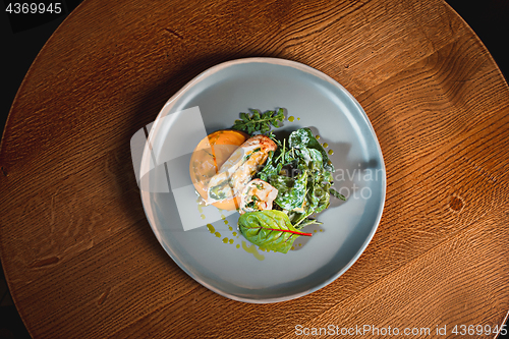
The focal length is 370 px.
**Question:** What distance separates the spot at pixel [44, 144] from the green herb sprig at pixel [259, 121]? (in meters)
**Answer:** 0.236 metres

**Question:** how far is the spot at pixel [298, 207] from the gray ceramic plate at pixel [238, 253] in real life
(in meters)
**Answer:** 0.086 metres

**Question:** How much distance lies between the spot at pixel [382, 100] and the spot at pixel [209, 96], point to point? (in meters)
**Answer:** 0.197 metres

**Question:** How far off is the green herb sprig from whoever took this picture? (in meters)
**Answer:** 0.411 metres

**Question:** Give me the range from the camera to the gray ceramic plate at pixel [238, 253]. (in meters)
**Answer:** 0.411 metres

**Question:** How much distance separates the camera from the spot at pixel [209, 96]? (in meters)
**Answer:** 0.411 metres

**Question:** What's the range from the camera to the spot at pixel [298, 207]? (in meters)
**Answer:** 0.393 metres

